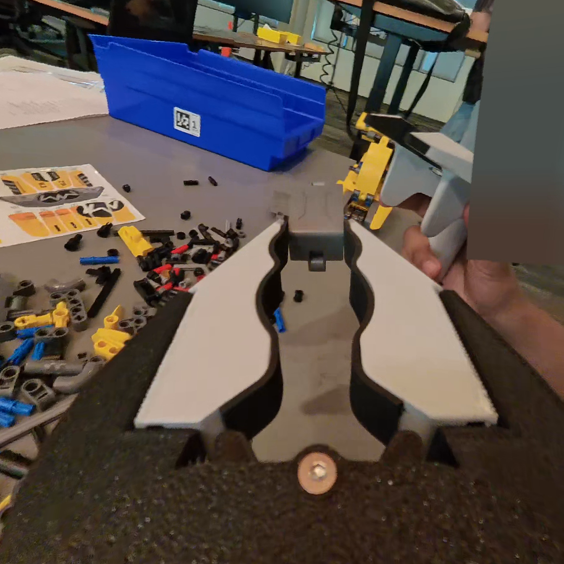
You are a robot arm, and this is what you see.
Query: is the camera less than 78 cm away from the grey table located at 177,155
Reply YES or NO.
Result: YES
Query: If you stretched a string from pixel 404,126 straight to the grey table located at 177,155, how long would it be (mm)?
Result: Approximately 333 mm.
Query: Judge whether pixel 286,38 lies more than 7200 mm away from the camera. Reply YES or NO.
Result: NO
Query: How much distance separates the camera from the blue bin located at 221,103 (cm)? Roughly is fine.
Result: Roughly 44 cm from the viewpoint.
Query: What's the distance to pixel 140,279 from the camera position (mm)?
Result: About 262 mm.
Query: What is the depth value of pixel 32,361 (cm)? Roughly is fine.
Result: The camera is 19 cm from pixel 32,361.
